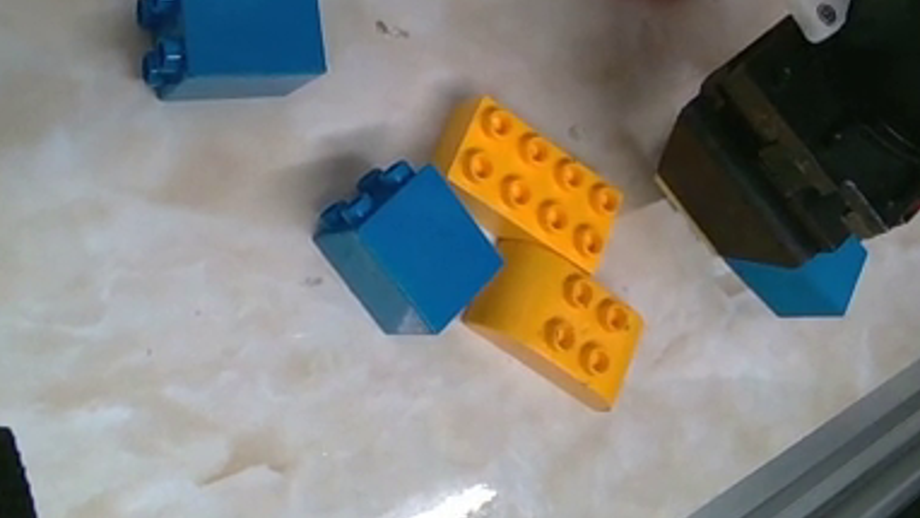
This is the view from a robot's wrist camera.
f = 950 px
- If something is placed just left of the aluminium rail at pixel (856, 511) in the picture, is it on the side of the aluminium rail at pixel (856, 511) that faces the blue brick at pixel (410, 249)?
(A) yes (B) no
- A
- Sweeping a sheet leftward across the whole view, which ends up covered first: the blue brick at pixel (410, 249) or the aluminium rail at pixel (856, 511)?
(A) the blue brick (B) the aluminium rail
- B
